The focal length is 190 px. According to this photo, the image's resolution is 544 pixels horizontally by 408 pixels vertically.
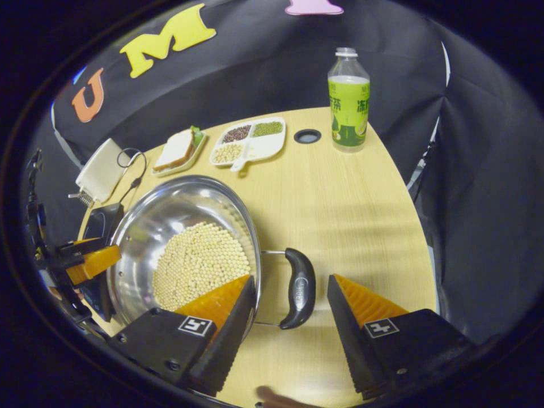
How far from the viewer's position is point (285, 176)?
0.986 ft

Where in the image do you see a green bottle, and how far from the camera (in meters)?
(349, 102), 0.209 meters

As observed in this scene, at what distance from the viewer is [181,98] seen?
489 mm

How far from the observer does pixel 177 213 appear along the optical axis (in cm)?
27.0

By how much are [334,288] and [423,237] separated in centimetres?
15.9

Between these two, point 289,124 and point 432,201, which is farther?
point 432,201

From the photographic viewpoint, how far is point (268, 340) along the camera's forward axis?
159mm

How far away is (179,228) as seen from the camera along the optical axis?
0.278 m

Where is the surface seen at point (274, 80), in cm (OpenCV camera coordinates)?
(-0.7, -45.0, 46.2)

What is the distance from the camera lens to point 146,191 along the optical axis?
0.412m

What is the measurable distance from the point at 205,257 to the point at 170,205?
10.8 cm

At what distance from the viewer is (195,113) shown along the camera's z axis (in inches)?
21.95

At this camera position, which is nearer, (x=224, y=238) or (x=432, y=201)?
(x=224, y=238)

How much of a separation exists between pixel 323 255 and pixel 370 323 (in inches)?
5.87

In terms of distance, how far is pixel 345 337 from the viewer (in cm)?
7.1

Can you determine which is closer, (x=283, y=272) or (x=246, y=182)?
(x=283, y=272)

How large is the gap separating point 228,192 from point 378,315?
0.193 metres

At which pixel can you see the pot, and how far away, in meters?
(166, 209), 0.264 meters

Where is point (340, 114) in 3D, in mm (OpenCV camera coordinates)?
(101, -157, 237)
